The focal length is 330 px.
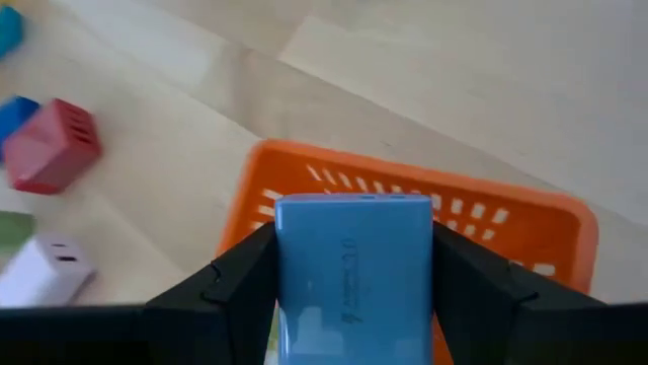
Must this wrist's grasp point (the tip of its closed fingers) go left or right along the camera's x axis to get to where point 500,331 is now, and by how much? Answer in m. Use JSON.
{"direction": "right", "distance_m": 0.024}

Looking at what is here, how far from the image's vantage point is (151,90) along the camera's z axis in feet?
0.787

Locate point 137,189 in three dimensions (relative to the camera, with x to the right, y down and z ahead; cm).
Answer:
(-12.6, 0.5, 22.2)

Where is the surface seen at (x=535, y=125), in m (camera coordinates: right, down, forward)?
(0.097, -0.026, 0.149)

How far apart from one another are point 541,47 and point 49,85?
1.209ft

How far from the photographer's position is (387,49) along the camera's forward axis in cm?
18.3

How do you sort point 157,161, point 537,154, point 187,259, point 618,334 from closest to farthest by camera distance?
point 618,334
point 537,154
point 187,259
point 157,161

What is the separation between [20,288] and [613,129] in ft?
1.062

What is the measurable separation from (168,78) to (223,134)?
0.072 metres

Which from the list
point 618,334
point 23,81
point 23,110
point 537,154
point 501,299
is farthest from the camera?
point 23,81

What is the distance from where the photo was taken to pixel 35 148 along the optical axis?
22.7 centimetres

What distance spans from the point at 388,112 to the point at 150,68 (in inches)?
7.31

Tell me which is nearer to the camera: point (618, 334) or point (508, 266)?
point (618, 334)

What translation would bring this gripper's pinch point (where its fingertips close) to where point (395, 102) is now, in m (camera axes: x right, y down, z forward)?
(0.028, -0.060, 0.065)

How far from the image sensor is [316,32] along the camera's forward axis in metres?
0.201

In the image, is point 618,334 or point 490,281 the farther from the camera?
point 490,281

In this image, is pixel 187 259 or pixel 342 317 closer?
pixel 342 317

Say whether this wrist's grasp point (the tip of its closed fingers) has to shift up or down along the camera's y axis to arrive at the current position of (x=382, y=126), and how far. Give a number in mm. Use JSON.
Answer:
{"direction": "up", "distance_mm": 48}

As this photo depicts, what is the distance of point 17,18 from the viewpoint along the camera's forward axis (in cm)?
31.7

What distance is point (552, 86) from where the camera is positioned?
0.150 meters

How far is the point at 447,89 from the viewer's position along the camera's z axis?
0.166 m

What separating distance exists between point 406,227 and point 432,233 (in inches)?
0.42

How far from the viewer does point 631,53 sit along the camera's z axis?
14.3cm

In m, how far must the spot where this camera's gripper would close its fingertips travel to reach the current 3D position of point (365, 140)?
0.078

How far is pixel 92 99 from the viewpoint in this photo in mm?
261

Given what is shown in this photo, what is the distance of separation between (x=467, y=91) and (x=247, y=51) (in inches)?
5.49

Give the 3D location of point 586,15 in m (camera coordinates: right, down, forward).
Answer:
(0.123, -0.077, 0.152)
